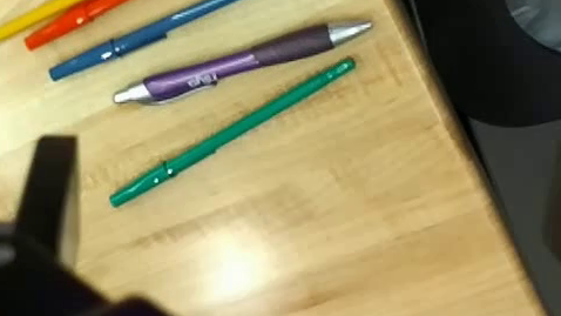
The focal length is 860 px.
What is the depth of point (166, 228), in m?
0.48
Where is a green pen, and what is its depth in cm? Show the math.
Pixel: (301, 93)
Edges: (110, 203), (355, 61)
Apparent span = √((355 − 110)² + (203 − 61)²) = 283 px
True span ≈ 15.4 cm
Depth = focal length × true span / apparent span = 860 × 15.4 / 283 = 46.8 cm
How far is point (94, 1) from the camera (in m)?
0.44
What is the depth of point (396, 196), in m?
0.45
